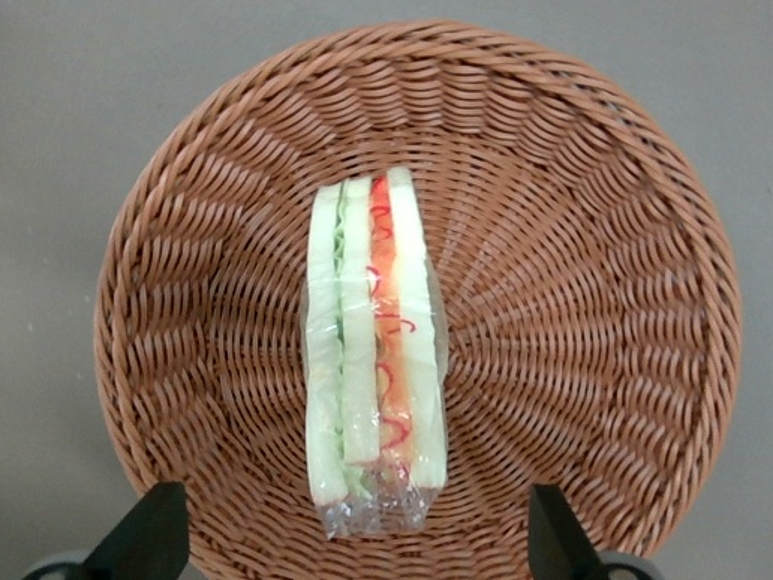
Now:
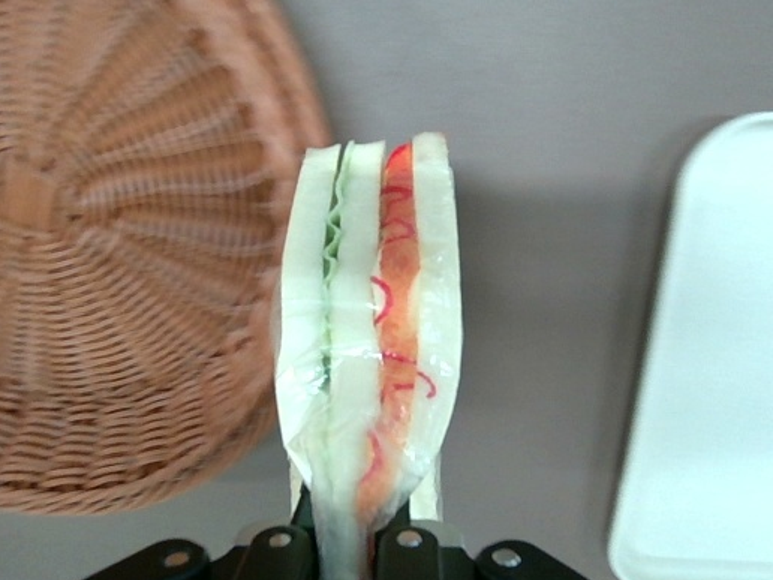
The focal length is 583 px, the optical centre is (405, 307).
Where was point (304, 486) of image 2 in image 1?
on the gripper
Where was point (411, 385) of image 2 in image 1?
moved
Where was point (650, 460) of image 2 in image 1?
out of view
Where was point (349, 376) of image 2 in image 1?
moved
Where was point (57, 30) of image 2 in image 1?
[508, 233]
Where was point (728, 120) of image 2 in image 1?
out of view
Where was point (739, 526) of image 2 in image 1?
out of view
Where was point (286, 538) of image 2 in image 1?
on the gripper
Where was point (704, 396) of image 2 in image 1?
out of view
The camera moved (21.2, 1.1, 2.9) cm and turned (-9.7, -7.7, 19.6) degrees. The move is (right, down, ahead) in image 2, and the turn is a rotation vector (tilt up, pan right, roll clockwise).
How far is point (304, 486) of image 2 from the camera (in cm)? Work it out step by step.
Same point in image 1: it moves with the camera, so can't triangulate
Estimated depth ~ 13.6 cm
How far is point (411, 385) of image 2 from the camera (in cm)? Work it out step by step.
Same point in image 1: it moved, so can't triangulate
Estimated depth ~ 14.3 cm
